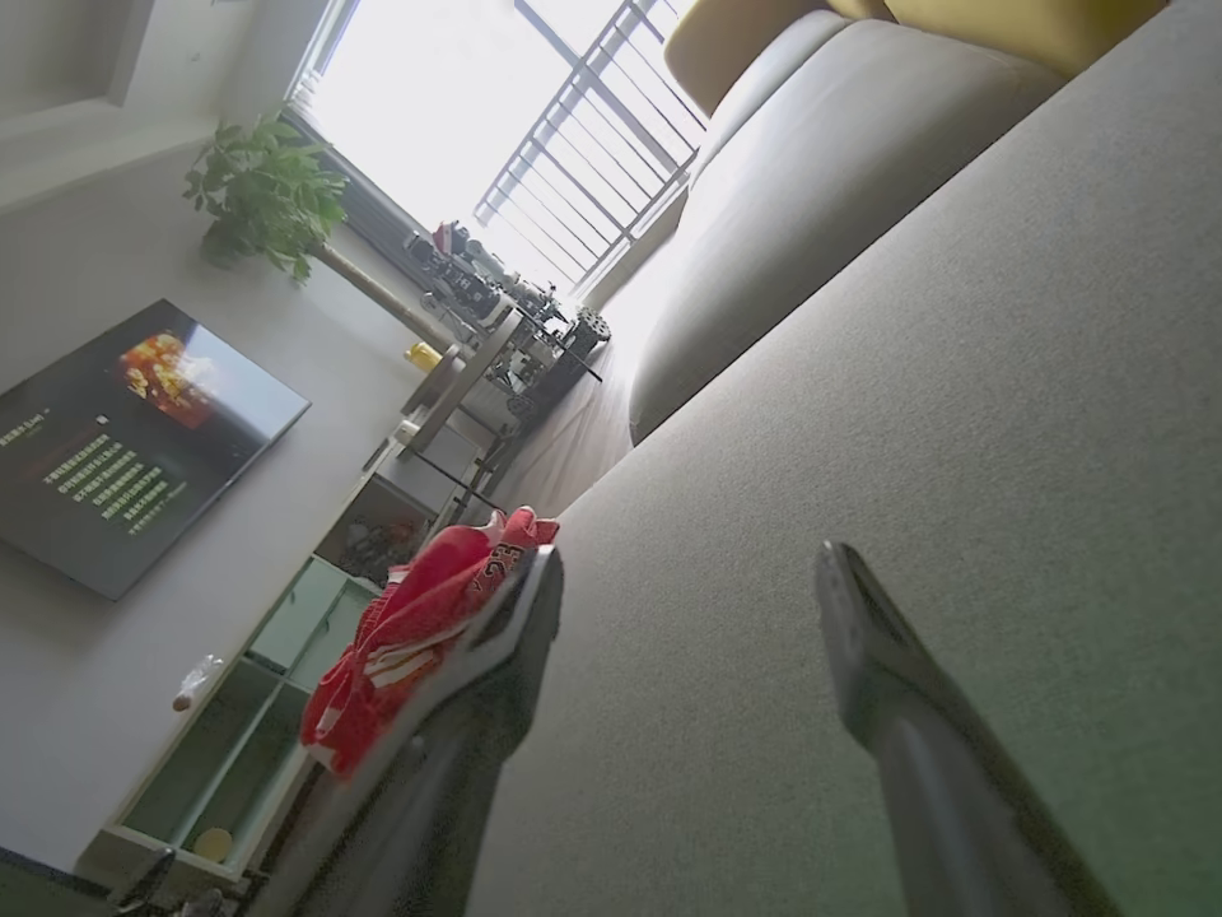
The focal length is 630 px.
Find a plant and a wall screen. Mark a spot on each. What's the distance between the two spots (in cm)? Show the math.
Plant: at (262, 191), depth ≈ 299.6 cm
Wall screen: at (103, 441), depth ≈ 214.7 cm
Gap across the image ≈ 123.4 cm
Depth gap = 299.6 - 214.7 = 84.9 cm
Distance = √(gap across the image² + depth gap²) = √(123.4² + 84.9²) = 149.8 cm
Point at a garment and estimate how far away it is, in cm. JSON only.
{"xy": [409, 631], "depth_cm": 51.2}
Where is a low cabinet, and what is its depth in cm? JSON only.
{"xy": [243, 725], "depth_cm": 191.8}
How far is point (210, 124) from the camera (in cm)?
322.5
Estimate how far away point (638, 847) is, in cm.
24.2
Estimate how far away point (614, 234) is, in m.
3.785
